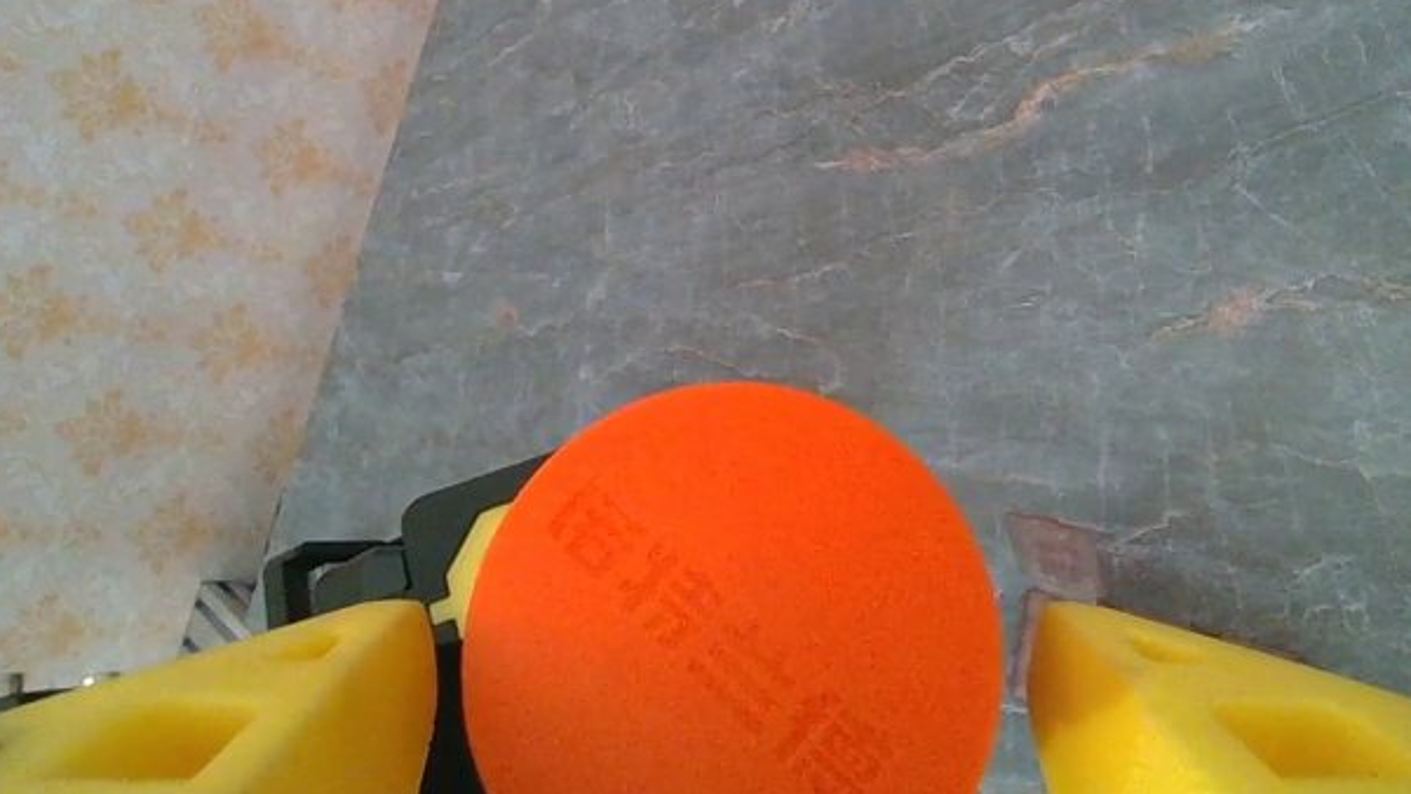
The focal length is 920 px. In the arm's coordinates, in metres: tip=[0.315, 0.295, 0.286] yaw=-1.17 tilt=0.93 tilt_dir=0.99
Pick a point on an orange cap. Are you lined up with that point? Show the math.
Orange cap: pixel (733, 665)
Spot straight below the gripper: (733, 645)
Error right in the image ≈ 0.007 m
Error up in the image ≈ -0.001 m
Image right, in the arm's axes = (cos(yaw), sin(yaw)) = (cos(-1.17), sin(-1.17)) = (0.390, -0.921)
Image up, in the arm's axes = (-sin(yaw), cos(yaw)) = (0.921, 0.390)
Move = error right × image right + error up × image up = 0.007 × (0.390, -0.921) + (-0.001) × (0.921, 0.390) = (0.002, -0.007) m
New position = tip + move = (0.315, 0.295) + (0.002, -0.007) = (0.317, 0.288) m
Distance to move = √(0.002² + (-0.007)²) = 0.007 m
Lined up (within 0.02 m)? 0.007 < 0.02, so yes
